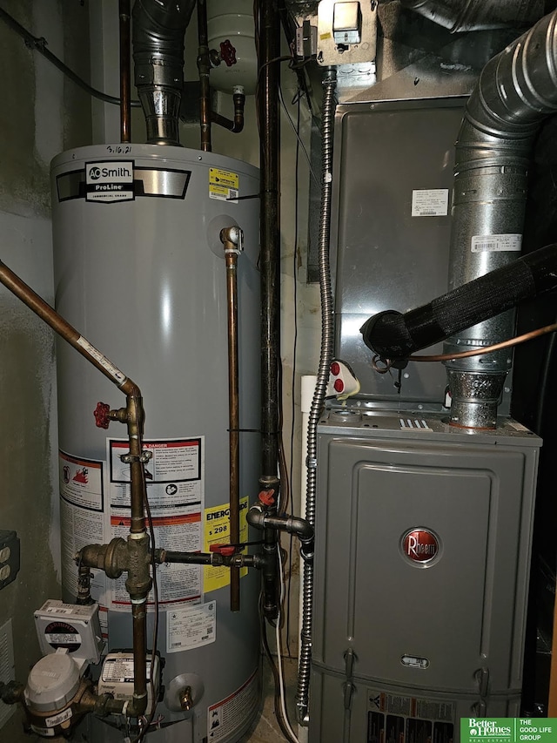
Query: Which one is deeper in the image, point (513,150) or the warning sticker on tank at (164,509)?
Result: warning sticker on tank at (164,509)
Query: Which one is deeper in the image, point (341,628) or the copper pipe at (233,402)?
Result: copper pipe at (233,402)
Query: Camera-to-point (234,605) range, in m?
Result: 1.35
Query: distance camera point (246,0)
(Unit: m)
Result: 1.44
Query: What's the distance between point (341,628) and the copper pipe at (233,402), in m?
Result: 0.54
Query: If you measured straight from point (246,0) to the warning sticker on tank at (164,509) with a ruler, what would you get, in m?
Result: 1.31
